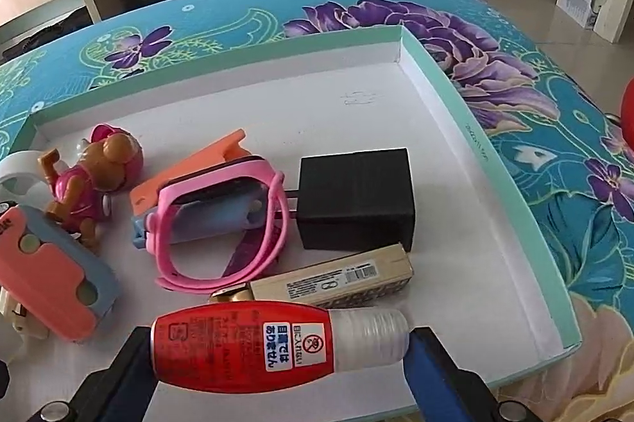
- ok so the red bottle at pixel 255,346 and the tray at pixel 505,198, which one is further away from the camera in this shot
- the tray
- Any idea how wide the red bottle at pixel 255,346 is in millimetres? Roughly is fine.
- approximately 26 mm
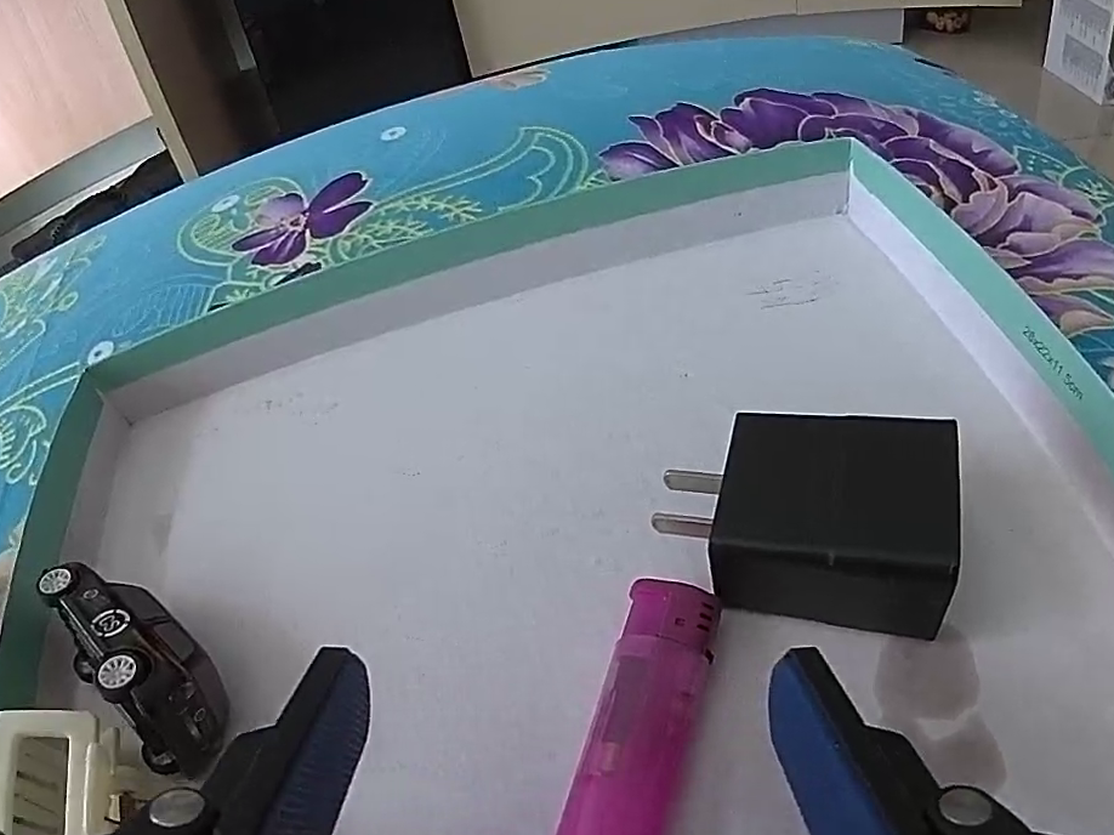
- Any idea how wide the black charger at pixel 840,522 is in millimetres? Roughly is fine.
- approximately 43 mm
